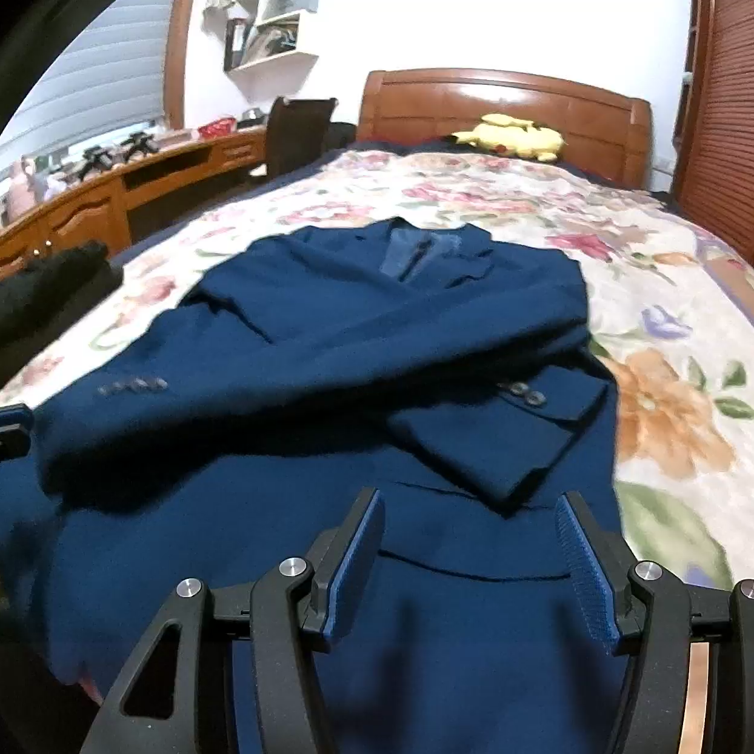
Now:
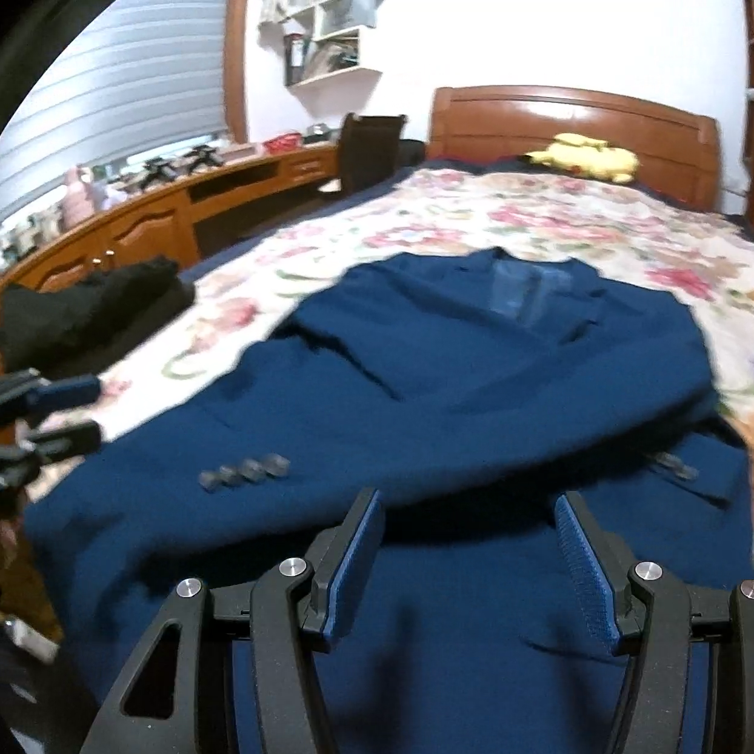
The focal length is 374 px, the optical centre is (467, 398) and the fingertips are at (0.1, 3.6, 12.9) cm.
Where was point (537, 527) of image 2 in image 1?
[381, 445]
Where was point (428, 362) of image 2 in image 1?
[305, 313]
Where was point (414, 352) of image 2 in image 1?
[295, 307]
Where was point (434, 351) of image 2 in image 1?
[313, 305]
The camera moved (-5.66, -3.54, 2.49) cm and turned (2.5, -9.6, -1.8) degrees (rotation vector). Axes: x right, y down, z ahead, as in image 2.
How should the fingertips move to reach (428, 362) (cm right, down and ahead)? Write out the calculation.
Same point in image 1: (305, 313)
Lens distortion: too large to triangulate
Depth by eye ~ 30.2 cm
Right of the camera = (x - centre x) * depth / focal length = (428 - 467) * 30.2 / 374 = -3.1 cm
Down from the camera = (y - centre y) * depth / focal length = (362 - 398) * 30.2 / 374 = -2.9 cm
From the fingertips = (right, down, depth) - fingertips = (-3.1, -2.9, 30.2) - (0.1, 3.6, 12.9) = (-3.2, -6.5, 17.3) cm
Would closing now pinch that exact spot? no
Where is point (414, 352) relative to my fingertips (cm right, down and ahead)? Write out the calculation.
Same point in image 1: (295, 307)
Lens distortion: too large to triangulate
Depth by eye ~ 31.3 cm
Right of the camera = (x - centre x) * depth / focal length = (414 - 467) * 31.3 / 374 = -4.4 cm
Down from the camera = (y - centre y) * depth / focal length = (352 - 398) * 31.3 / 374 = -3.8 cm
From the fingertips = (right, down, depth) - fingertips = (-4.4, -3.8, 31.3) - (0.1, 3.6, 12.9) = (-4.5, -7.4, 18.4) cm
Would closing now pinch that exact spot? no
